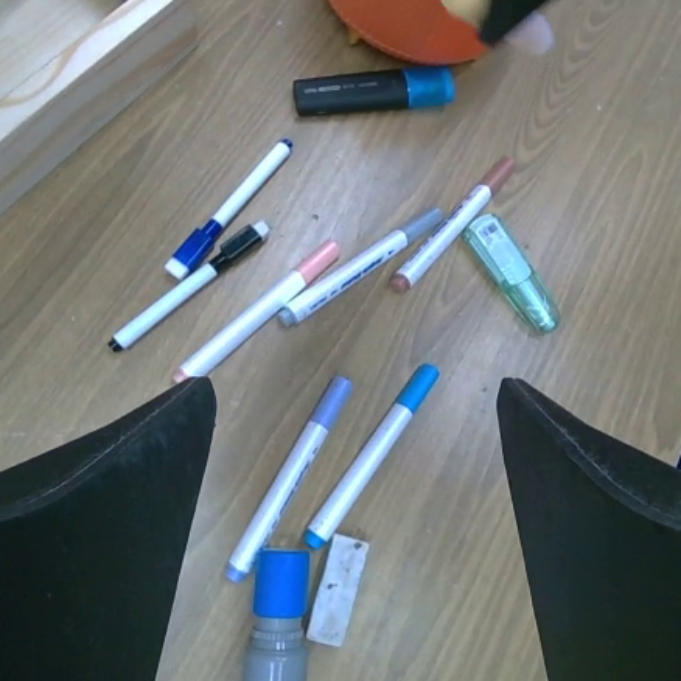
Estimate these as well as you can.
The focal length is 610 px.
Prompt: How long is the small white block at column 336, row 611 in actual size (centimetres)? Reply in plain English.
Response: In the real world, the longest dimension of the small white block at column 336, row 611 is about 5.6 centimetres.

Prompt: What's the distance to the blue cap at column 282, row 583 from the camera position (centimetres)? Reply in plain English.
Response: Along the camera's viewing axis, the blue cap at column 282, row 583 is 30.5 centimetres out.

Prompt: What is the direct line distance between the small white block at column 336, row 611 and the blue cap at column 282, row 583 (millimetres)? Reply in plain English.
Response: Going straight from the small white block at column 336, row 611 to the blue cap at column 282, row 583 covers 38 millimetres.

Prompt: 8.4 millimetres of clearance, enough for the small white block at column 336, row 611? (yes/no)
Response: no

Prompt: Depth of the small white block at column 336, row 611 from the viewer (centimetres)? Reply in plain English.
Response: From where the picture was taken, the small white block at column 336, row 611 is about 32.1 centimetres away.

